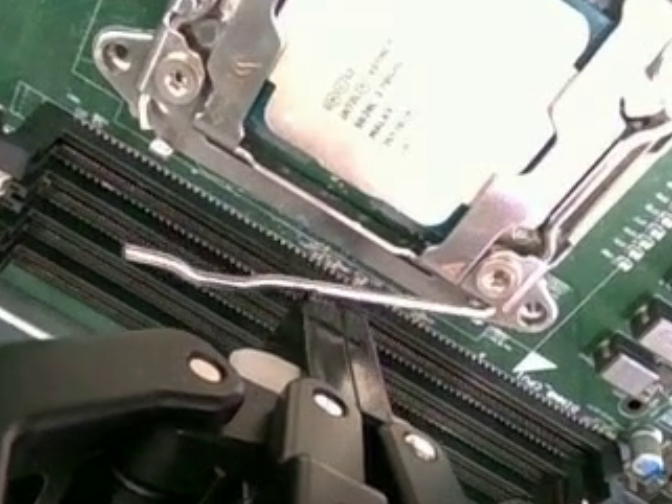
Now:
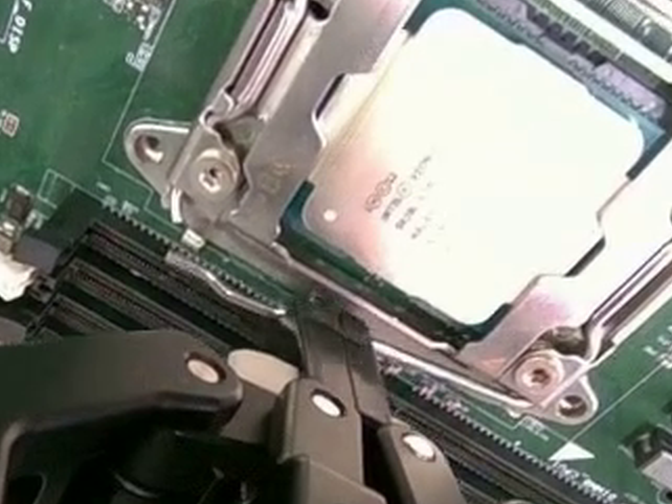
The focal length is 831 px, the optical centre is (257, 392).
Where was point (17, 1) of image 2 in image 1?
out of view
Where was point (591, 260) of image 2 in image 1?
[544, 156]
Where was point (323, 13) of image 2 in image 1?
out of view
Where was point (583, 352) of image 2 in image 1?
[540, 253]
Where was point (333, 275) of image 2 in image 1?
[298, 181]
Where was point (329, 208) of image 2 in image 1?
[290, 109]
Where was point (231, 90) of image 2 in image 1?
out of view
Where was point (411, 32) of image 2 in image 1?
out of view
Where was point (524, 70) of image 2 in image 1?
out of view
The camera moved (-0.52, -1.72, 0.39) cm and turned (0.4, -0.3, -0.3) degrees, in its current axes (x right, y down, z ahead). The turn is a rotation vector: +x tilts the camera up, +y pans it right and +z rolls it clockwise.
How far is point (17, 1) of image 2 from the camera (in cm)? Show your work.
Same point in image 1: out of view, so can't triangulate
Depth by eye ≈ 13.8 cm
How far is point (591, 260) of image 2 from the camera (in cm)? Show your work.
Same point in image 1: (544, 156)
Lens distortion: small
Without the rotation = (544, 156) rotated by (-0.4, 0.3, 0.3) degrees = (550, 163)
Parallax in y = 163 − 260 = -97 px
Pixels from centre = 163 − 392 = -229 px
Depth = (focal length × move down − pixels from centre × move ahead) ÷ parallax = (831 × (-1.72) − (-229) × 0.39) ÷ (-97) = (-1429.32 − (-89.31)) ÷ (-97) = -1340.01 ÷ (-97) = 13.8 cm
